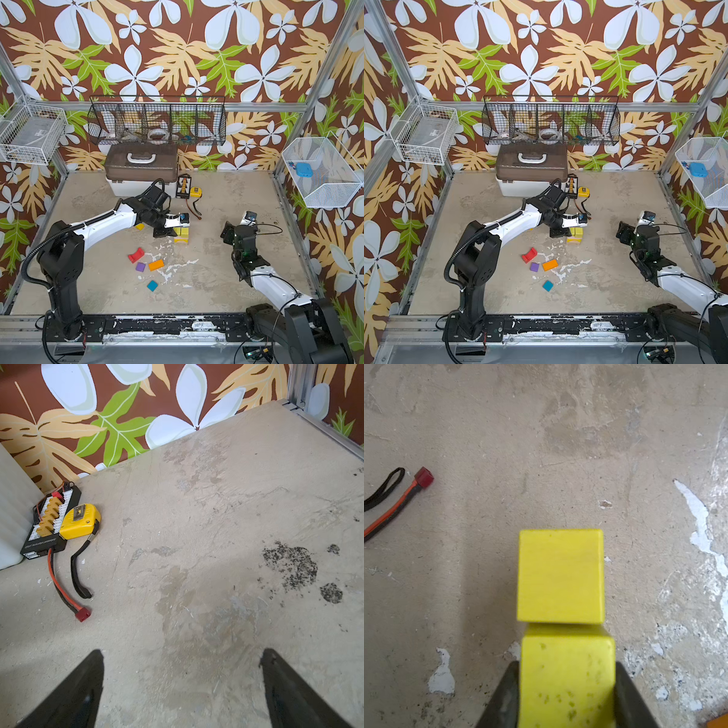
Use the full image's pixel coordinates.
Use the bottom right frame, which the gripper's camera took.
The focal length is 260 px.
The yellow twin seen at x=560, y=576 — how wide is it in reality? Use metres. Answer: About 0.029 metres
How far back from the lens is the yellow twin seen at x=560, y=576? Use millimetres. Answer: About 89 millimetres
